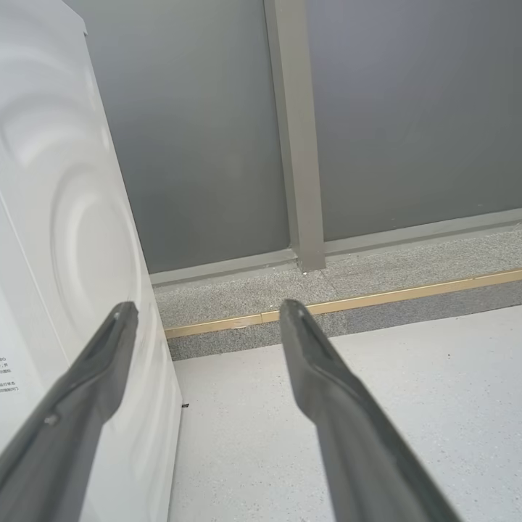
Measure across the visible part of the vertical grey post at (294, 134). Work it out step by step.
Actual span ~ 11.4 cm
Edges: (280, 136), (316, 133)
Span in pixels = sqrt((316 - 280)**2 + (136 - 133)**2) = 36 px
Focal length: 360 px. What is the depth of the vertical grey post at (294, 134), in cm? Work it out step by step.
Distance from the camera = focal length * actual span / span in pixels = 360 * 11.4 / 36 = 114.0 cm
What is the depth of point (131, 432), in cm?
55.6
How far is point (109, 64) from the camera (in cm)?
114.6
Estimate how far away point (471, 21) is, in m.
1.116
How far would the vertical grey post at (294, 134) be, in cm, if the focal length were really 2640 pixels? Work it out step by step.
Distance from the camera = focal length * actual span / span in pixels = 2640 * 11.4 / 36 = 836.0 cm
